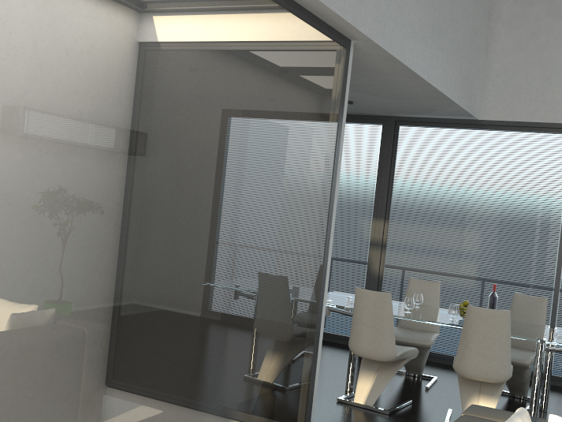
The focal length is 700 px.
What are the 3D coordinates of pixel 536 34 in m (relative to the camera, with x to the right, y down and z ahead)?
(2.69, -1.86, 7.29)

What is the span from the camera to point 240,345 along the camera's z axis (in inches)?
149

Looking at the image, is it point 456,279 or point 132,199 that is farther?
point 456,279

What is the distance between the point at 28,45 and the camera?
235 centimetres

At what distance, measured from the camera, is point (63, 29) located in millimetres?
2478

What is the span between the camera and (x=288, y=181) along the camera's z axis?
13.4ft

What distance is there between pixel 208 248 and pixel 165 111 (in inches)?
28.8

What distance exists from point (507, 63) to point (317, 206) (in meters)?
4.00

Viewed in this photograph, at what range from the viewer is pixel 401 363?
574 cm

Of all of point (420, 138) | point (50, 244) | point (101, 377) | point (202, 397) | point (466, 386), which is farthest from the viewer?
point (420, 138)

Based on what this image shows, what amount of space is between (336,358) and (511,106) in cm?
326

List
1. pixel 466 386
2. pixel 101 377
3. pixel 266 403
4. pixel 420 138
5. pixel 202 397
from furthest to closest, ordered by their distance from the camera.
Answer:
pixel 420 138
pixel 466 386
pixel 266 403
pixel 202 397
pixel 101 377

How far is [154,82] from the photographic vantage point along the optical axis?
116 inches

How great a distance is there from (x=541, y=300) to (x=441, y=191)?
182 cm

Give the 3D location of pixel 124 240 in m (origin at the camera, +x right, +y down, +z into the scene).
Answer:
(-0.63, 0.12, 2.87)

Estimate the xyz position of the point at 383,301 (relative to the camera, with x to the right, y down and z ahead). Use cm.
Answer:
(81, 72, 547)

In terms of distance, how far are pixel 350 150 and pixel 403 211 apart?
0.98 meters

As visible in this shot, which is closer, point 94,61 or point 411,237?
point 94,61

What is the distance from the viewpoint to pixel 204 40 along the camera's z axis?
3216mm

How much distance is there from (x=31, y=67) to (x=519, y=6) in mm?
6273

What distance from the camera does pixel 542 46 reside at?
7.25 meters

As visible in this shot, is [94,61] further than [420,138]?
No

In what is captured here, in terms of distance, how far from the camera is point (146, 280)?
3011 mm
